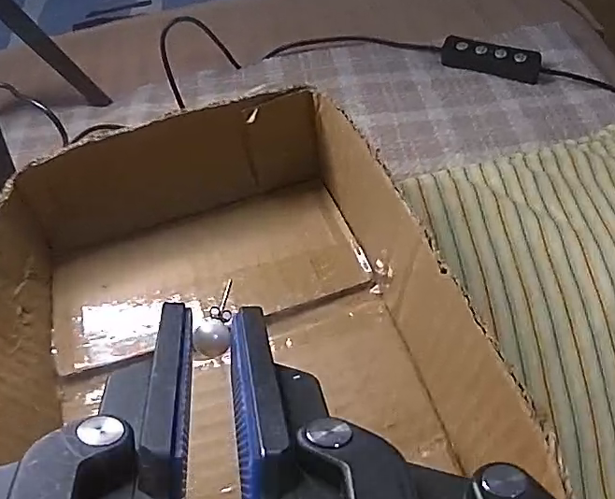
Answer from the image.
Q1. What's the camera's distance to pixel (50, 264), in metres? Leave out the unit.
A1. 0.284

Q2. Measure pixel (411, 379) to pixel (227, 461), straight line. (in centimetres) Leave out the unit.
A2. 8.2

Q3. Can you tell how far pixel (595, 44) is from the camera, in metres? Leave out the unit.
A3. 0.394

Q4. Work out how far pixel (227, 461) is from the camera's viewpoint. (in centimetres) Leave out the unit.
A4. 22.1

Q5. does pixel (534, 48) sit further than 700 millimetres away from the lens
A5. No

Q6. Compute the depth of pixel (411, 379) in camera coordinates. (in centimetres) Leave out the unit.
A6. 23.8

